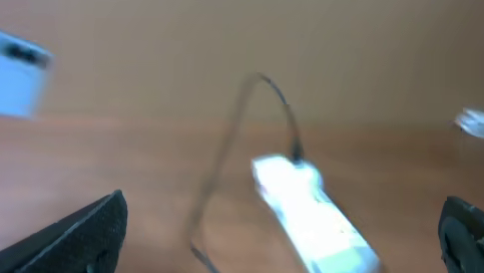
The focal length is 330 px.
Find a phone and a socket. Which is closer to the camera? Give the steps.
Phone: at (2, 76), depth: about 27.4 cm
Socket: at (307, 212), depth: about 37.0 cm
Comparison: 27.4 < 37.0
Closer: phone
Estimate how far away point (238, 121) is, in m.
0.664
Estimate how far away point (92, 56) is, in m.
0.652
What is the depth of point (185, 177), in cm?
48.1
